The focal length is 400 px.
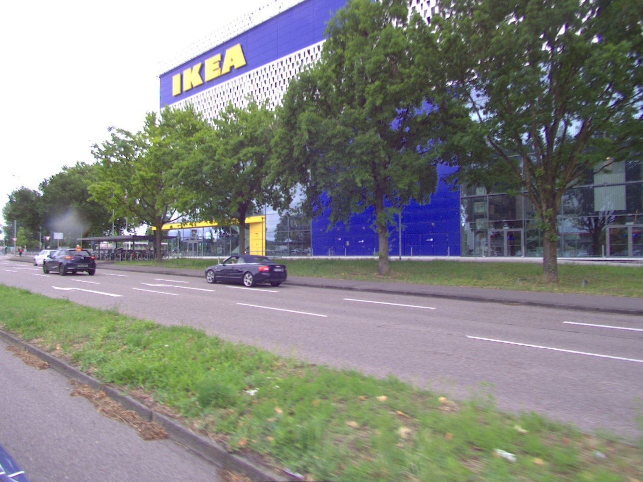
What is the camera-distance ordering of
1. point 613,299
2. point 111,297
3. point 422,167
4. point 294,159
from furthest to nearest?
point 294,159 > point 422,167 > point 613,299 > point 111,297

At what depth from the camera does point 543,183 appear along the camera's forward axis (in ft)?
56.0

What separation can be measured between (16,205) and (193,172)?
3558 centimetres

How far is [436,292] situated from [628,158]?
35.6 ft

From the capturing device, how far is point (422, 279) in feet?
68.3

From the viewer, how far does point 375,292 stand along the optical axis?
16.2 metres

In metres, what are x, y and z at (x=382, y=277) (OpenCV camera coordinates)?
(3.30, 1.93, 22.09)

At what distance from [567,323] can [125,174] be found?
33842mm

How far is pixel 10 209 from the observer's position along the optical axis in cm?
4896

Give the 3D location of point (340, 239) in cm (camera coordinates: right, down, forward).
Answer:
(206, -14, 4359)

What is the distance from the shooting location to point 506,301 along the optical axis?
13232mm

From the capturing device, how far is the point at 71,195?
1914 inches

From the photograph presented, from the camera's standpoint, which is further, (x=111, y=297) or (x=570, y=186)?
(x=570, y=186)

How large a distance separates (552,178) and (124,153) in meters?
32.3

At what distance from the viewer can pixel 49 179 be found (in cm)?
5189

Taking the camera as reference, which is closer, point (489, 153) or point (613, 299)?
point (613, 299)

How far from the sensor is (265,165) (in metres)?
24.1

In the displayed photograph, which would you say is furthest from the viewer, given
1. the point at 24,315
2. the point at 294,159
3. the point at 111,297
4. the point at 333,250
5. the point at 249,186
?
the point at 333,250

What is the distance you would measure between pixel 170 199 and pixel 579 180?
2881 cm

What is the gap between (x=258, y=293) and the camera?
14.5m

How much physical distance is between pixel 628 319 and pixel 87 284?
18.5m

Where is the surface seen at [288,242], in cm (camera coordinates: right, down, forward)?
(-396, 16, 4799)

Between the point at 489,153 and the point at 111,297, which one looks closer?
the point at 111,297
